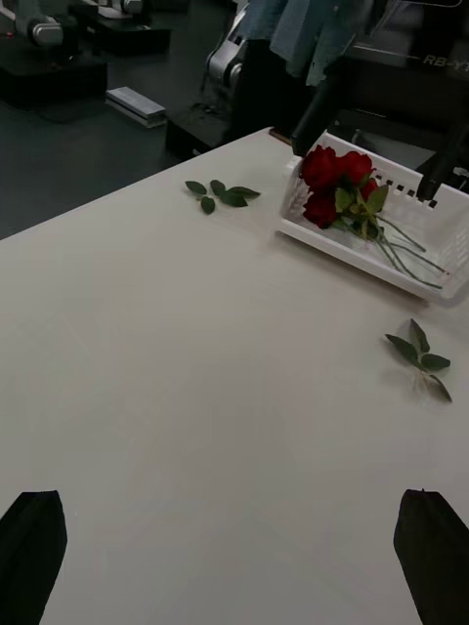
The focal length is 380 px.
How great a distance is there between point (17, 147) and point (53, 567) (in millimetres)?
2473

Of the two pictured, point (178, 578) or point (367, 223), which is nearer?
point (178, 578)

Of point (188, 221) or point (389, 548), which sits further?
point (188, 221)

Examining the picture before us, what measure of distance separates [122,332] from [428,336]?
481mm

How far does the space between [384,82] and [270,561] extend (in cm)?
41.8

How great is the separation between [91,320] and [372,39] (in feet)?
1.346

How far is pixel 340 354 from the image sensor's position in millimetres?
550

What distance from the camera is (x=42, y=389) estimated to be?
0.412 m

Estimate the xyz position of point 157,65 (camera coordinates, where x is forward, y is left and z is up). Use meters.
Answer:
(3.253, 0.639, 2.120)

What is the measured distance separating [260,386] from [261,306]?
14.0 cm

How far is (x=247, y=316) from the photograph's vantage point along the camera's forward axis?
556mm

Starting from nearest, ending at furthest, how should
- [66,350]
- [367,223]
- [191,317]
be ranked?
1. [66,350]
2. [191,317]
3. [367,223]

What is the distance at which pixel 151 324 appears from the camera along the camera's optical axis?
50.6 cm

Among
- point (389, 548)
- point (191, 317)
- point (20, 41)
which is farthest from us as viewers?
point (20, 41)

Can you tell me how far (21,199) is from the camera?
1.814 metres

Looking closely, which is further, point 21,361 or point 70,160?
point 70,160

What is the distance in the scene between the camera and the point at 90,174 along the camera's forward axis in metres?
2.076

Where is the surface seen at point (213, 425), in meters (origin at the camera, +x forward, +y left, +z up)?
(0.433, 0.021, -0.127)

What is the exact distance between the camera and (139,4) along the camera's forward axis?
313.6cm

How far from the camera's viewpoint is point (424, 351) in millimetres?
592

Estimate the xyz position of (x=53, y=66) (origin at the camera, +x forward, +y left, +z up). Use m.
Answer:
(2.347, 1.109, 1.527)

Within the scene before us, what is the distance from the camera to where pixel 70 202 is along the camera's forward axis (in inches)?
74.43

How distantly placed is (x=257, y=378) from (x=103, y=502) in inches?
8.80
